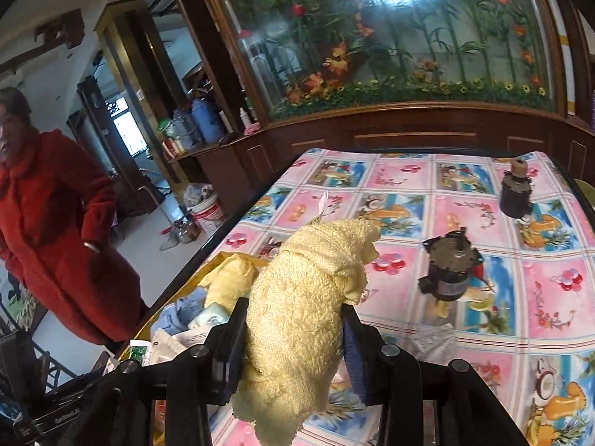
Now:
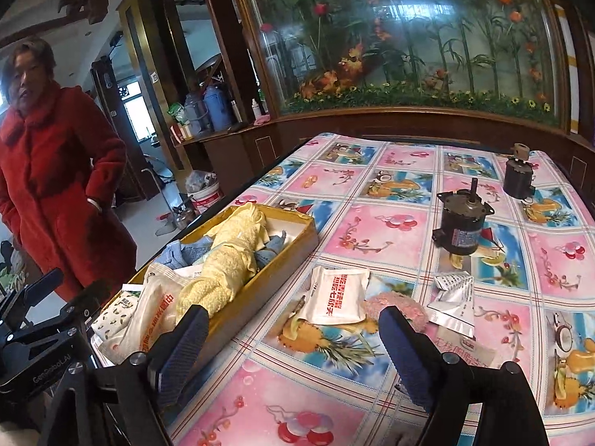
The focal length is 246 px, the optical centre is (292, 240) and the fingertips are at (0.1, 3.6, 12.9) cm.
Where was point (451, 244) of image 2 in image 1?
[437, 293]
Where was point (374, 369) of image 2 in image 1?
[353, 423]
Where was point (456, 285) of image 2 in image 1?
[434, 346]
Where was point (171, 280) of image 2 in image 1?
[170, 348]
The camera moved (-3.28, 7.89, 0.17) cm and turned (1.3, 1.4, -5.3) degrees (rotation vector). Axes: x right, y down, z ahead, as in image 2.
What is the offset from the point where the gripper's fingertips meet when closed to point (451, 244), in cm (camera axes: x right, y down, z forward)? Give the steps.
Same point in image 1: (437, 293)
Lens distortion: too large to triangulate
Depth by eye ≈ 25.5 cm
Right of the camera ≈ 19.4 cm
Down from the camera ≈ 0.5 cm
Offset = (right, down, depth) - fingertips = (19.4, 0.5, 25.5) - (0.1, 3.6, 12.9) = (19.3, -3.1, 12.6) cm
Between the fingers? no
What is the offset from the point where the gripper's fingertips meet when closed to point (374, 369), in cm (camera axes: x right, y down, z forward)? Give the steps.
Same point in image 1: (353, 423)
Lens distortion: too large to triangulate
Depth by eye ≈ 18.6 cm
Right of the camera ≈ 7.3 cm
Down from the camera ≈ 11.3 cm
Offset = (right, down, depth) - fingertips = (7.3, 11.3, 18.6) - (0.1, 3.6, 12.9) = (7.2, 7.7, 5.7) cm
Between the fingers? no
